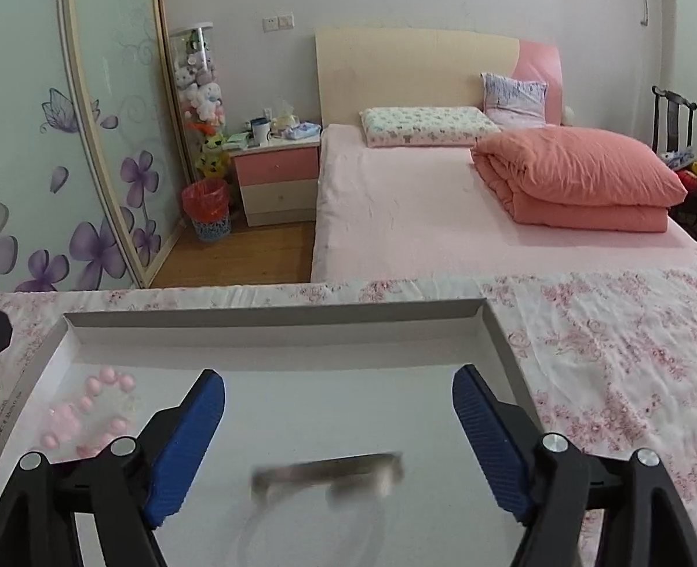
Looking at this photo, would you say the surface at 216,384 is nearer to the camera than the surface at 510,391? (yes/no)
Yes
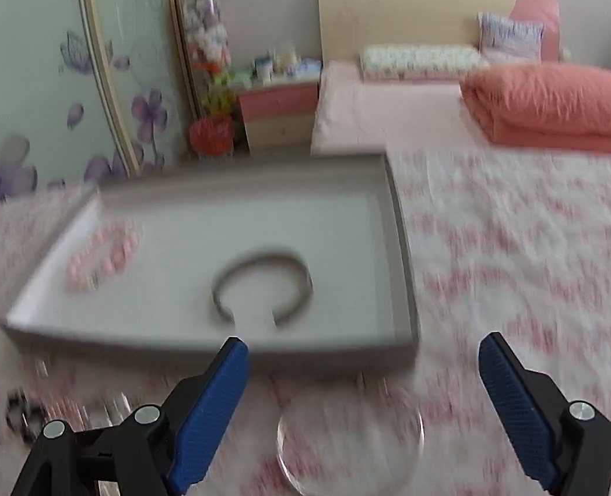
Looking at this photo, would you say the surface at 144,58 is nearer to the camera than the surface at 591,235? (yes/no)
No
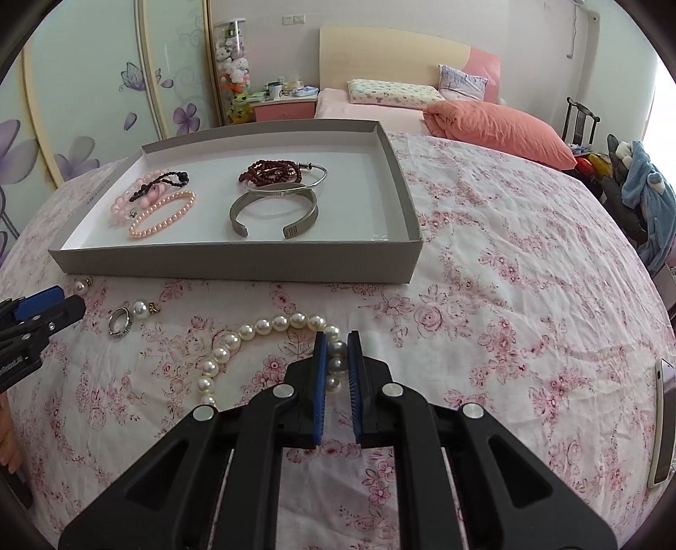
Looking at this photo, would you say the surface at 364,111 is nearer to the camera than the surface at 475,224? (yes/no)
No
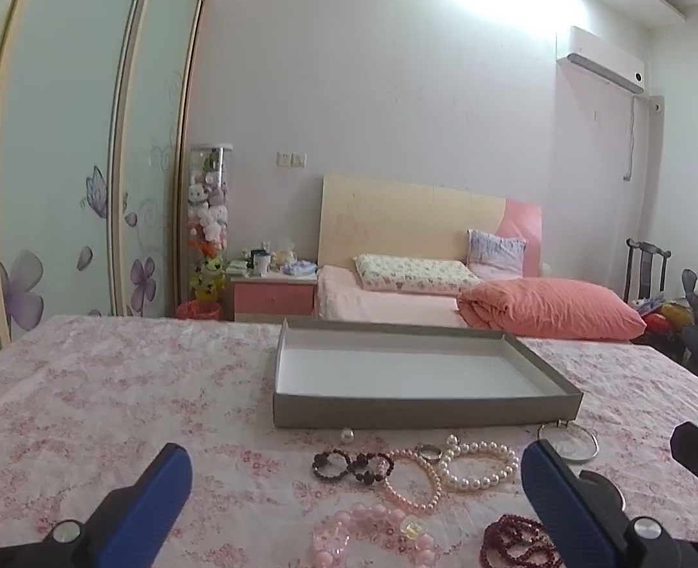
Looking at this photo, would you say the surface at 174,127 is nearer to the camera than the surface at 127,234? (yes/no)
No
